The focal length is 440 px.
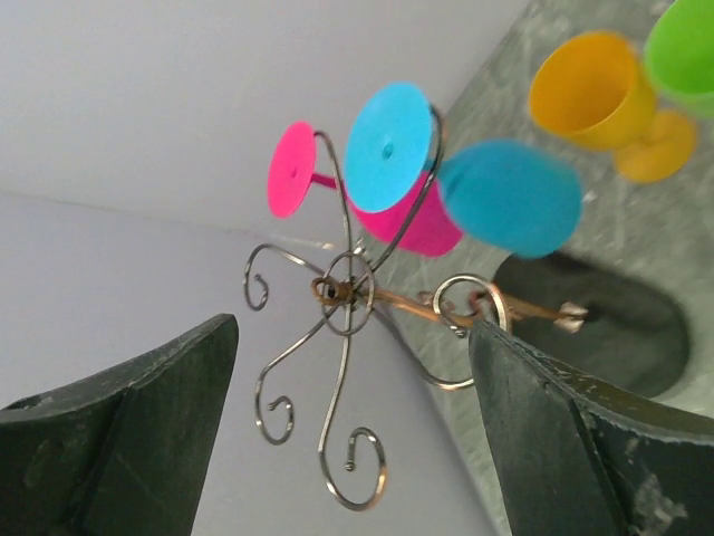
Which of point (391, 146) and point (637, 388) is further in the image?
point (637, 388)

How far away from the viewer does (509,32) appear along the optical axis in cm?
60.5

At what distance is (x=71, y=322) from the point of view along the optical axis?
1.496ft

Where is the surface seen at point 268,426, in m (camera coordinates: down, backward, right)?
(0.175, -0.493, -0.099)

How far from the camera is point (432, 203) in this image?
0.38 meters

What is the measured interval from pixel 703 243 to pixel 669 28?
0.662 feet

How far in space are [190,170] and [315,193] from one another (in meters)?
0.20

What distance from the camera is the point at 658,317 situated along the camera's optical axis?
16.04 inches

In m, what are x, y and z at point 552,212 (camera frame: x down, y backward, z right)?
(-0.041, -0.305, 0.138)

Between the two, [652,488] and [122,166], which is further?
[122,166]

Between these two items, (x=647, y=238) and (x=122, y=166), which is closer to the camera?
(x=647, y=238)

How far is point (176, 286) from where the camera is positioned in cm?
56.3

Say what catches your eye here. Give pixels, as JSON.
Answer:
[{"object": "blue wine glass", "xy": [508, 197]}, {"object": "pink wine glass", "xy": [292, 168]}, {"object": "wine glass rack", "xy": [346, 293]}]

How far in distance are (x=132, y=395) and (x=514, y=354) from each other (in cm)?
9.4

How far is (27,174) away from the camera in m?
0.52

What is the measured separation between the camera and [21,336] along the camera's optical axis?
0.42m

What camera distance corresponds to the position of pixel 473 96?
64.2 centimetres
